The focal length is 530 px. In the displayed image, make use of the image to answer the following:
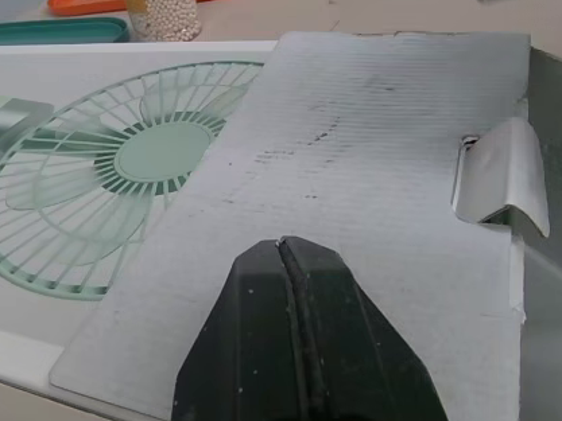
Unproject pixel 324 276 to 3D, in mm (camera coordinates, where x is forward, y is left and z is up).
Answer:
(84, -7, -10)

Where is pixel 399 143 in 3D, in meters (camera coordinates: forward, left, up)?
(0.140, -0.031, 0.017)

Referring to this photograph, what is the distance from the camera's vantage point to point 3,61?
9.11 inches

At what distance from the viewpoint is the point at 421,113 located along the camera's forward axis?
0.15m

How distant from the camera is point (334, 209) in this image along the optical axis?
124 mm

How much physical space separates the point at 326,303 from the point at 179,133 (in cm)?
10.6

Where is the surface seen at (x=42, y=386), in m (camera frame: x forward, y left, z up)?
(0.098, 0.046, -0.034)

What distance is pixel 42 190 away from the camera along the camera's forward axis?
0.15 metres

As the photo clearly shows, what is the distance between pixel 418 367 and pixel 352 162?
0.243 ft

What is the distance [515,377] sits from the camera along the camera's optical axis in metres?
0.09

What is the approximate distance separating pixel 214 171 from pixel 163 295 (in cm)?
4.3

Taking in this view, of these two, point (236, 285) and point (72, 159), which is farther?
point (72, 159)

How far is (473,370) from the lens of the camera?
8.9cm

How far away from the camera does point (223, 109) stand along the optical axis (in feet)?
0.57

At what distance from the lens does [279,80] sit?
0.18 metres

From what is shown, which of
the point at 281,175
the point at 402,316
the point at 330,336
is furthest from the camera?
the point at 281,175

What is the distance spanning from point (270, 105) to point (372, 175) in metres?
0.05

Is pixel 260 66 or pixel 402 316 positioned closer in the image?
pixel 402 316

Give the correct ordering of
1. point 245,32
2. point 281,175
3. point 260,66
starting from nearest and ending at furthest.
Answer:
point 281,175, point 260,66, point 245,32

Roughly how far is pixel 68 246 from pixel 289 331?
0.277ft

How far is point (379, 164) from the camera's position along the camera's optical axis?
0.13 meters

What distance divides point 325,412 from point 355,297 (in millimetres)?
22
